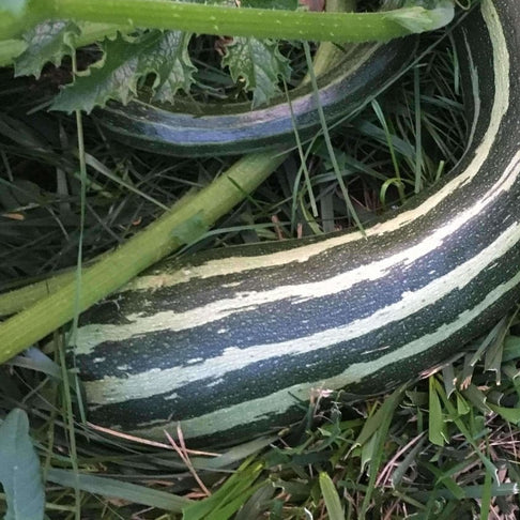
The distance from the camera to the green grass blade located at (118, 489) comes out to 29.4 in.
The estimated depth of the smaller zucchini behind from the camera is 31.0 in.
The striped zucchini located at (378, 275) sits 29.0 in from the camera.
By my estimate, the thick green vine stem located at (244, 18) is 23.7 in from the camera.
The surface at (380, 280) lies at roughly 28.9 in from the camera.
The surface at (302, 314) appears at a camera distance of 28.7 in.
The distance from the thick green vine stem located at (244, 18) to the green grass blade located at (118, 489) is 12.2 in.
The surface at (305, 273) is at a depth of 29.3 in.
